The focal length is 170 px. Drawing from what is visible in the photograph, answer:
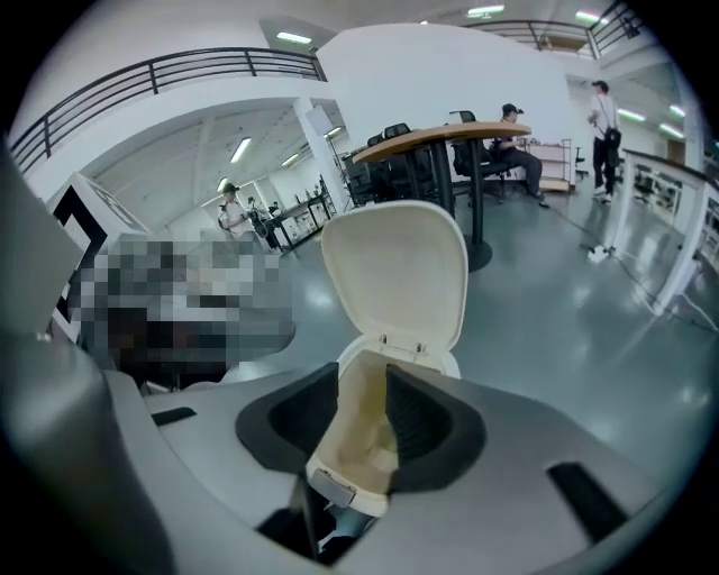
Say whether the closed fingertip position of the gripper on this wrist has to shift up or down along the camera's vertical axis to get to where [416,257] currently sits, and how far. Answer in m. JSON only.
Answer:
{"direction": "up", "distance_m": 0.083}

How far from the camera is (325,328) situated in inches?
36.91

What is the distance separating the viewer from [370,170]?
2.193 meters

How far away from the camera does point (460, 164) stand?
144.7 cm

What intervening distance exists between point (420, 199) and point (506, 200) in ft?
4.296

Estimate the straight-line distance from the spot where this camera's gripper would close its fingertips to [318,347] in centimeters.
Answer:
81.8

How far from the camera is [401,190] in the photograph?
225.5 centimetres

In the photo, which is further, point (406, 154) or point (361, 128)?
point (361, 128)

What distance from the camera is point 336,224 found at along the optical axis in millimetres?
194

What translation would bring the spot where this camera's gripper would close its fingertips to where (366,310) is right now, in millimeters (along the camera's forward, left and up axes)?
(172, -18, 11)

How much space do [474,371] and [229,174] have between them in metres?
6.606

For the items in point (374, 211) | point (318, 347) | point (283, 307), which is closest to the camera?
point (374, 211)

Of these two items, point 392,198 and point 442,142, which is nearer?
point 442,142

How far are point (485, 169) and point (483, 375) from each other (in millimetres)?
1871

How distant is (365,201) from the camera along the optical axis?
257.7 cm

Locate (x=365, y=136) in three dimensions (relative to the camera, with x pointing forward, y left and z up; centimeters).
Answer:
(240.1, -10.0, 258.0)

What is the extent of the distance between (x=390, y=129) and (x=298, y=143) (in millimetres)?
4193

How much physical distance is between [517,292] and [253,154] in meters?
5.857

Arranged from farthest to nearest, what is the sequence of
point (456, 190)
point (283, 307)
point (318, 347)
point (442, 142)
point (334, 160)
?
1. point (334, 160)
2. point (456, 190)
3. point (283, 307)
4. point (318, 347)
5. point (442, 142)

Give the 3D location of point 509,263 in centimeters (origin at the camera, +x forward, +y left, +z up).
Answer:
(79.2, -86.1, 12.5)

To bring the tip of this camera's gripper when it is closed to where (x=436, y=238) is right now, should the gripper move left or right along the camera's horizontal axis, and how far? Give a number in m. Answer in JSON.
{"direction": "right", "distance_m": 0.080}

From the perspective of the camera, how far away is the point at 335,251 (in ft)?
0.734

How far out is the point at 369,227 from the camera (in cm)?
18.1

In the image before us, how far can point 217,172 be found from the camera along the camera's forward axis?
324.6cm

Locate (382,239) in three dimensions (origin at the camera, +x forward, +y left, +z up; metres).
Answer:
(0.187, -0.025, 0.051)

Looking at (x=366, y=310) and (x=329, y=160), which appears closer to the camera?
(x=366, y=310)

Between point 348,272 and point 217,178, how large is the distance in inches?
240.68
